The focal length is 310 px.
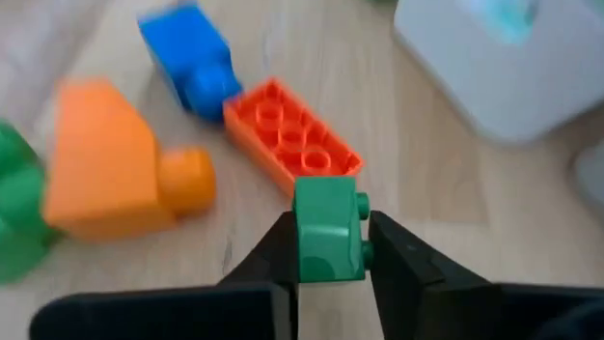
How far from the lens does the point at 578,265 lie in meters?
0.15

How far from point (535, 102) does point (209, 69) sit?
0.16m

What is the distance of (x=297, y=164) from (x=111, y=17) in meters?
0.16

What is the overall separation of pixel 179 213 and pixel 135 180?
29mm

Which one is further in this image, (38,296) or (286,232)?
(38,296)

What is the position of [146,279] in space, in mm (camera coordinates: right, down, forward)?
(-66, 46, 131)

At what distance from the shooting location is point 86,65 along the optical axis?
0.18 m

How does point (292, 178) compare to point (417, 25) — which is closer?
point (292, 178)

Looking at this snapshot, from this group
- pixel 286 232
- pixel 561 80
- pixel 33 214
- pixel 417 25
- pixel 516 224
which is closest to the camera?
pixel 286 232

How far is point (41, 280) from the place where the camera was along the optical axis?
0.415 ft

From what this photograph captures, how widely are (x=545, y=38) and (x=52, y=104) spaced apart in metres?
0.24

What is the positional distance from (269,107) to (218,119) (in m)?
0.03

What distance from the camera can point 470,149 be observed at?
0.18m

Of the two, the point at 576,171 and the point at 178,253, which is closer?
the point at 178,253

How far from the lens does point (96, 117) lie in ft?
0.42

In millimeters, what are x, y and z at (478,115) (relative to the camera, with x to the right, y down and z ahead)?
(104, -32, 183)

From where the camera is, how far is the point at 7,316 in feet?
0.39

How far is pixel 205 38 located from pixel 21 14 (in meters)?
0.13

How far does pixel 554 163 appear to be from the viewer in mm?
179

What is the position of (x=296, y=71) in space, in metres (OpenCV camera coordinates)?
(-0.003, -0.060, 0.191)

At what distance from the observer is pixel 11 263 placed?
115 millimetres

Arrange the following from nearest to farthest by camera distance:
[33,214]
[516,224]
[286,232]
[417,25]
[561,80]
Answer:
[286,232]
[33,214]
[561,80]
[516,224]
[417,25]

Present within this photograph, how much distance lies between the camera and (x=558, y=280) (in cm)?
14.8
